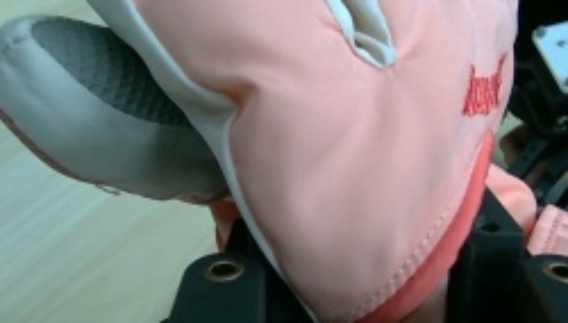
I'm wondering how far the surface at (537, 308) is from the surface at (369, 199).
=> around 28mm
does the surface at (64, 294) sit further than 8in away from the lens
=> yes
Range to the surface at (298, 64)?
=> around 74mm
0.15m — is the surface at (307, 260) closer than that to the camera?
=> yes
